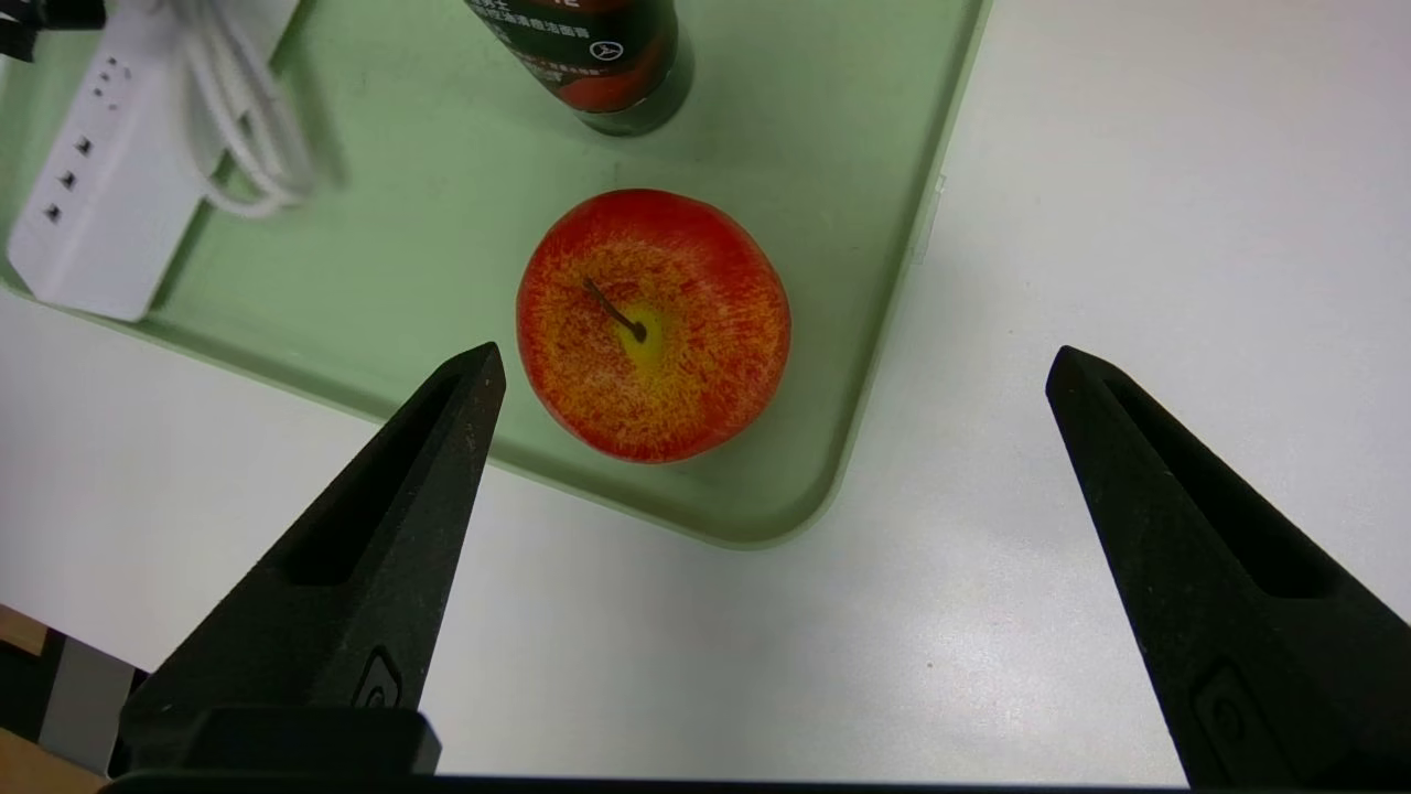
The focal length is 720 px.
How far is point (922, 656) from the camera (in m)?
0.24
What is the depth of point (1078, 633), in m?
0.23
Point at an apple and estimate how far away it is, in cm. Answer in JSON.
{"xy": [654, 304], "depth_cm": 18.9}
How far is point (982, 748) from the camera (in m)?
0.24
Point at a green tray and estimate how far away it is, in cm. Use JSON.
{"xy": [331, 296], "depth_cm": 28.2}
